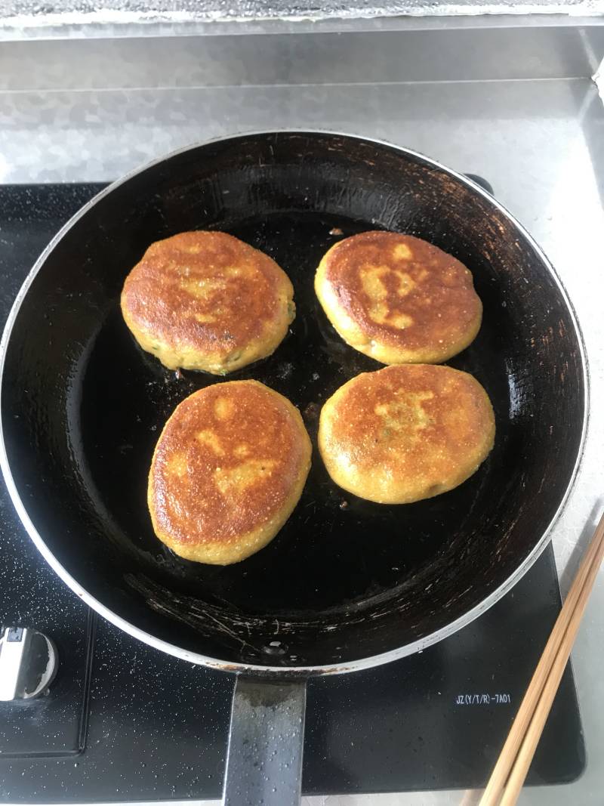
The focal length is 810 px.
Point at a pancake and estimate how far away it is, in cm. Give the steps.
Location: (228, 472)
Endpoints: (184, 556), (268, 388)
Span in pixels = √((268 - 184)² + (556 - 388)²) = 188 px
Physical span ≈ 8.7 cm
Distance = focal length × physical span / span in pixels = 810 × 8.7 / 188 = 37.5 cm
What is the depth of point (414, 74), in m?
0.516
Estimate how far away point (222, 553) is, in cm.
36.9
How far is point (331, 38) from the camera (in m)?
0.482
